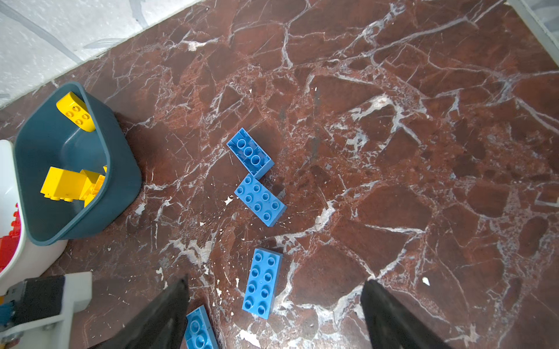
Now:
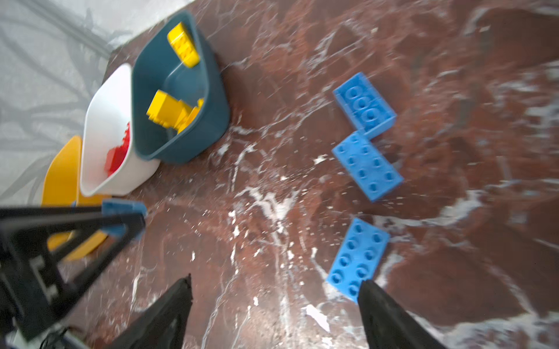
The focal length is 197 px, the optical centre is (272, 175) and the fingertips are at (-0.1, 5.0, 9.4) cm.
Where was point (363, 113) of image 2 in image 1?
[251, 158]
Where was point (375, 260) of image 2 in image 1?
[273, 279]
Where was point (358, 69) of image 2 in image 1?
[244, 122]
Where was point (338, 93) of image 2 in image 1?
[230, 145]
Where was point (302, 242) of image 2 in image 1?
[227, 277]
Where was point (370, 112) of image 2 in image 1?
[256, 157]
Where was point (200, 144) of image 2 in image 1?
[113, 211]
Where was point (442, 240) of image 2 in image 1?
[319, 242]
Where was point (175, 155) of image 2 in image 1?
[85, 230]
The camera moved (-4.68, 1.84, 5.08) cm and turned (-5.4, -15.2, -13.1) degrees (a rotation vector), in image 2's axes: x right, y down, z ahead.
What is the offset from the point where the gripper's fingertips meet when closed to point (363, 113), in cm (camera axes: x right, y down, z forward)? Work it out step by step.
In image 1: (251, 158)
Lens distortion: small
Corrected for the turn = (251, 158) rotated by (5.4, 15.2, 13.1) degrees = (310, 141)
Parallax in x = 310 - 363 = -53 px
Pixels from centre = 310 - 272 = 38 px
Depth = (focal length · move right - pixels from centre · move ahead) / parallax = (197 · (-4.68) - 38 · 5.08) / (-53) = (-921.96 - 193.04) / (-53) = -1115 / (-53) = 21.0 cm
Right of the camera ≈ 9.8 cm
Down from the camera ≈ -6.3 cm
Offset = (right, down, depth) - fingertips = (9.8, -6.3, 21.0) - (-0.1, 5.0, 9.4) = (9.9, -11.3, 11.6) cm
If I closed now, would that point be between the fingertips? no
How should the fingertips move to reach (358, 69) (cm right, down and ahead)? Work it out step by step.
In image 1: (244, 122)
Lens distortion: small
Corrected for the turn = (244, 122) rotated by (5.4, 15.2, 13.1) degrees = (312, 102)
Parallax in x = 312 - 358 = -46 px
Pixels from centre = 312 - 272 = 40 px
Depth = (focal length · move right - pixels from centre · move ahead) / parallax = (197 · (-4.68) - 40 · 5.08) / (-46) = (-921.96 - 203.2) / (-46) = -1125.16 / (-46) = 24.5 cm
Right of the camera ≈ 10.8 cm
Down from the camera ≈ -12.4 cm
Offset = (right, down, depth) - fingertips = (10.8, -12.4, 24.5) - (-0.1, 5.0, 9.4) = (10.9, -17.4, 15.1) cm
If I closed now, would that point be between the fingertips? no
